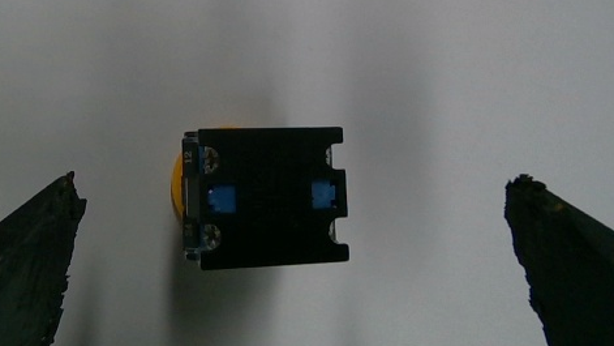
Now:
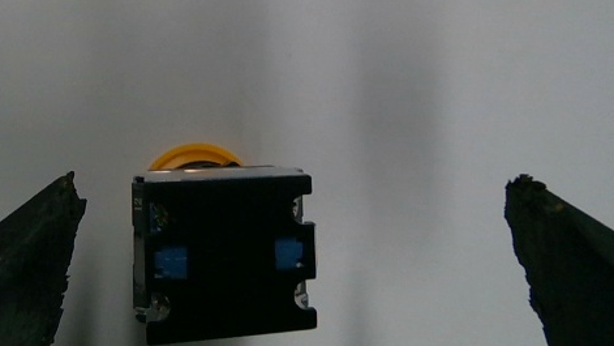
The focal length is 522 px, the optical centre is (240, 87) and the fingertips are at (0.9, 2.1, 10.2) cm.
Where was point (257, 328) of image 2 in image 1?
[297, 258]
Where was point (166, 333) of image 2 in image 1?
[218, 259]
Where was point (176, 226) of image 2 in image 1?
[226, 168]
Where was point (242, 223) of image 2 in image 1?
[283, 167]
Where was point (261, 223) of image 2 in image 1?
[299, 167]
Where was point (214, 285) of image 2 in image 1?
[259, 219]
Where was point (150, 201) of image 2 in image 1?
[204, 146]
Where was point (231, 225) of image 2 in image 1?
[273, 168]
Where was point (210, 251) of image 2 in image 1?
[255, 190]
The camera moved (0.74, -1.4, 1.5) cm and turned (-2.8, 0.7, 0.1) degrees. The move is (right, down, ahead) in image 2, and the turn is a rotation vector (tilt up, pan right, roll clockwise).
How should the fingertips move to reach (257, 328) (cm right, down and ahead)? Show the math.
Same point in image 1: (297, 258)
Lens distortion: small
With the camera's turn undone = (297, 258) rotated by (2.8, -0.7, -0.1) degrees = (290, 230)
Shift in y = 230 - 328 = -98 px
Pixels from centre = 230 - 87 = 143 px
Depth = (focal length · move down - pixels from centre · move ahead) / shift = (522 · (-1.4) - 143 · 1.5) / (-98) = (-730.8 - 214.5) / (-98) = -945.3 / (-98) = 9.6 cm
Right of the camera = (x - centre x) · depth / focal length = (257 - 240) · 9.6 / 522 = 0.3 cm
Down from the camera = (y - centre y) · depth / focal length = (328 - 87) · 9.6 / 522 = 4.4 cm
From the fingertips = (right, down, depth) - fingertips = (0.3, 4.4, 9.6) - (0.9, 2.1, 10.2) = (-0.6, 2.3, -0.6) cm
Between the fingers? maybe
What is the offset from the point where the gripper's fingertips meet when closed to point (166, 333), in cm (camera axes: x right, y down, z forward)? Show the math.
Same point in image 1: (218, 259)
Lens distortion: small
With the camera's turn undone = (218, 259) rotated by (2.8, -0.7, -0.1) degrees = (212, 231)
Shift in y = 231 - 333 = -102 px
Pixels from centre = 231 - 87 = 144 px
Depth = (focal length · move down - pixels from centre · move ahead) / shift = (522 · (-1.4) - 144 · 1.5) / (-102) = (-730.8 - 216) / (-102) = -946.8 / (-102) = 9.3 cm
Right of the camera = (x - centre x) · depth / focal length = (166 - 240) · 9.3 / 522 = -1.3 cm
Down from the camera = (y - centre y) · depth / focal length = (333 - 87) · 9.3 / 522 = 4.4 cm
From the fingertips = (right, down, depth) - fingertips = (-1.3, 4.4, 9.3) - (0.9, 2.1, 10.2) = (-2.2, 2.3, -0.9) cm
Between the fingers? maybe
